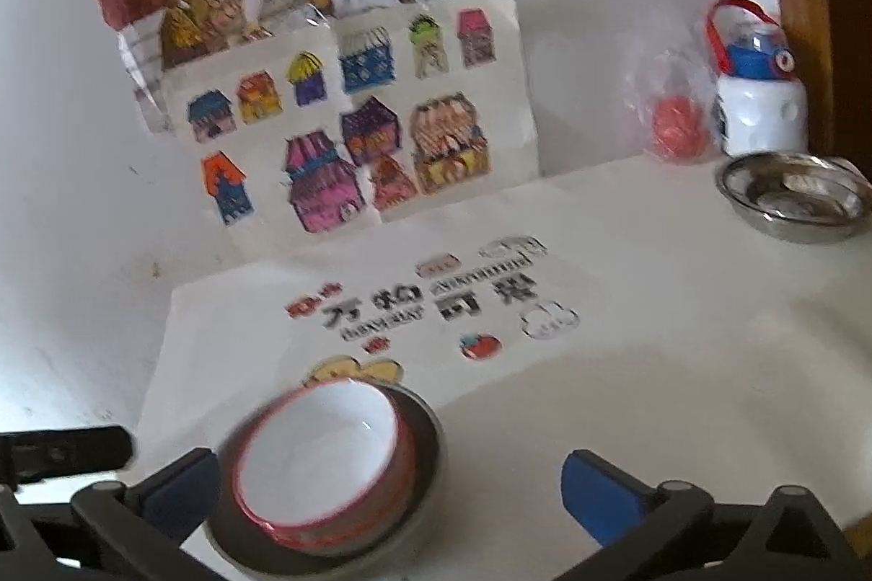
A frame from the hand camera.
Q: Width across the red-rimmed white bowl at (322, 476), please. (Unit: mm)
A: From the image, the width of the red-rimmed white bowl at (322, 476) is estimated at 84 mm.
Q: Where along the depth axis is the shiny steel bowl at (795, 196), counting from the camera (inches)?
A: Relative to the camera, the shiny steel bowl at (795, 196) sits at a depth of 15.4 in.
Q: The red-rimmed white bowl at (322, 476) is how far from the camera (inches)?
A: Measured from the camera, the red-rimmed white bowl at (322, 476) is 9.7 in away.
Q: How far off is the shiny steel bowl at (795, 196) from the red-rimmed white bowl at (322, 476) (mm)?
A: The direct distance between the red-rimmed white bowl at (322, 476) and the shiny steel bowl at (795, 196) works out to 482 mm.
